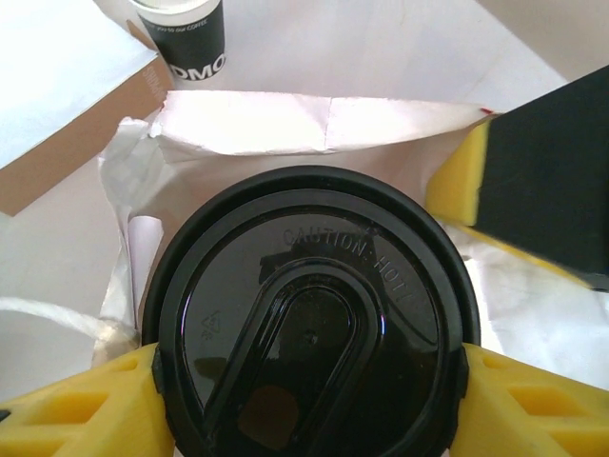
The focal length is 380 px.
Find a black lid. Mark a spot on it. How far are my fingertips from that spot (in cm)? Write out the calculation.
Where the fingertips would meet: pixel (311, 367), depth ≈ 9.4 cm
Black lid: pixel (311, 311), depth ≈ 8.9 cm
Forward = object depth − fingertip depth = 8.9 − 9.4 = -0.5 cm
Right of the fingertips ≈ 0.0 cm
Down from the fingertips ≈ -1.5 cm
Straight-line distance = √(forward² + right² + down²) = √((-0.5)² + 0.0² + (-1.5)²) = 1.6 cm
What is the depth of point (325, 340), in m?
0.09
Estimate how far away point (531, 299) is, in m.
0.12
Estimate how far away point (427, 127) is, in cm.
13.0
